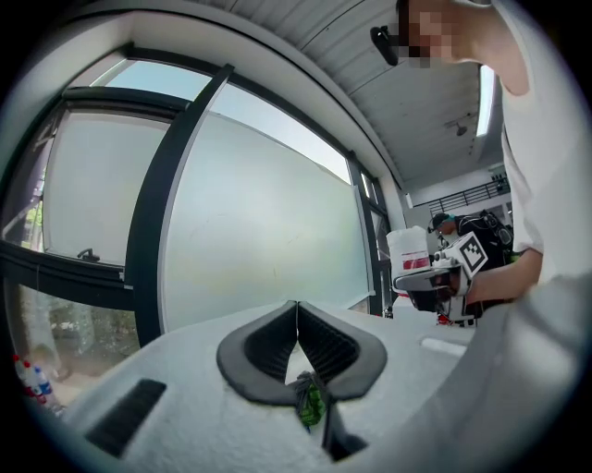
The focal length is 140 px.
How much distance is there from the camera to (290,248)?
796 mm

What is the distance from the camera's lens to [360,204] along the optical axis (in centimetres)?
153.4

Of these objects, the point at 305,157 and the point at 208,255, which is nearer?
the point at 208,255

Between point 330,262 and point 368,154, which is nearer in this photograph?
point 330,262

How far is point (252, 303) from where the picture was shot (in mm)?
584

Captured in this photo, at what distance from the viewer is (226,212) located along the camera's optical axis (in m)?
0.600

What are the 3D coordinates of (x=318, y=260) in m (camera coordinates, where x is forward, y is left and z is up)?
(0.926, -0.150, -0.186)

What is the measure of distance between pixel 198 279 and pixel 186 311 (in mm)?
137

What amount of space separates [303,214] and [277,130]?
73.0 centimetres

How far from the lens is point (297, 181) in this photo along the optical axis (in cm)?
95.8

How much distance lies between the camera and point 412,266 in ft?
2.321

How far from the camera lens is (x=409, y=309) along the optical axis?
66.5cm

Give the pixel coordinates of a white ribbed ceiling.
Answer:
[407, 101]

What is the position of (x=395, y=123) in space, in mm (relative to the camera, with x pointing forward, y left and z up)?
(1476, -1465, 1639)

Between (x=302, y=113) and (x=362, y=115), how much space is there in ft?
2.353

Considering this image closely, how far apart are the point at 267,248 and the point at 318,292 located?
0.454 meters

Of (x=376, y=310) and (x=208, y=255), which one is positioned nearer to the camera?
(x=208, y=255)

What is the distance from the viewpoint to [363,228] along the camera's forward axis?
4.823 ft
